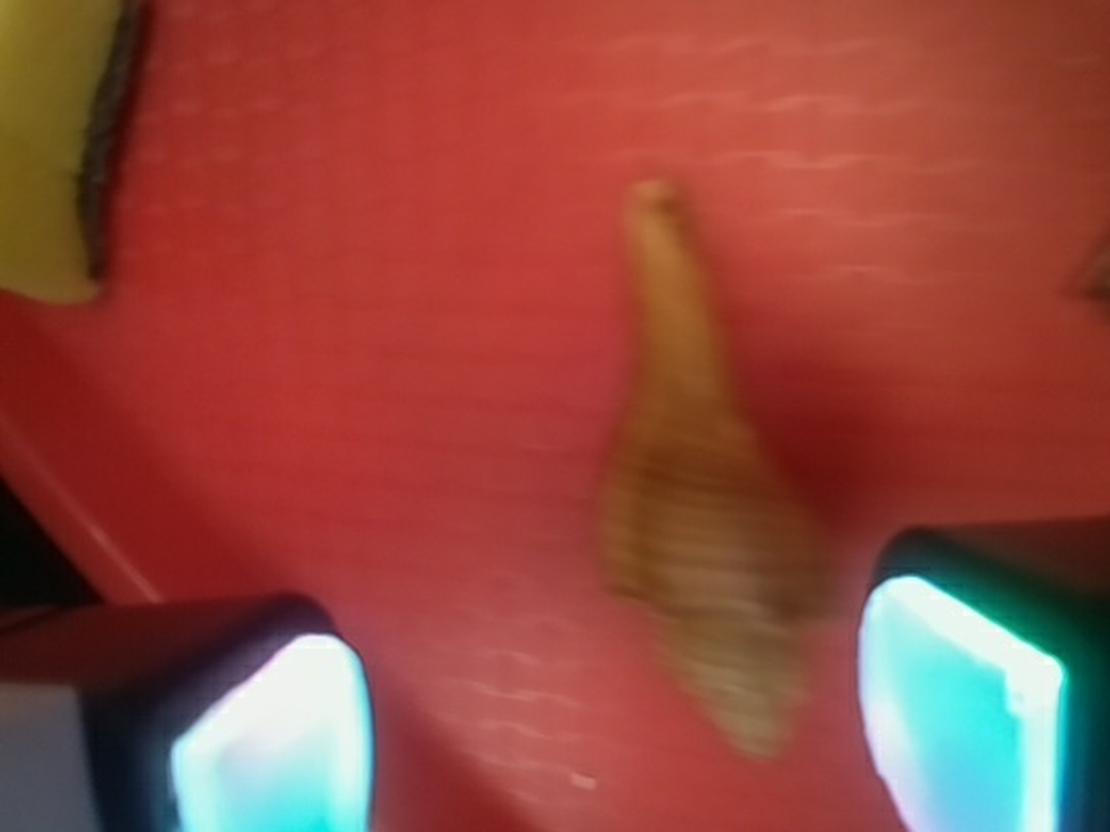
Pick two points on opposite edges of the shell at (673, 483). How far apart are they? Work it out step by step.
True size ≈ 2.5 cm
Edges: (600, 516), (763, 444)
Apparent size = √((763 − 600)² + (516 − 444)²) = 178 px
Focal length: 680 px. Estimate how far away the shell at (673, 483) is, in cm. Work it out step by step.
Distance from the camera = focal length × true size / apparent size = 680 × 2.5 / 178 = 9.6 cm
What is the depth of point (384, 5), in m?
0.104
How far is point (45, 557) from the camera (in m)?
0.122
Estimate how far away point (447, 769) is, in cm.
13.2
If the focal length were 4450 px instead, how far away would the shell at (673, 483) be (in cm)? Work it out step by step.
Distance from the camera = focal length × true size / apparent size = 4450 × 2.5 / 178 = 62.5 cm
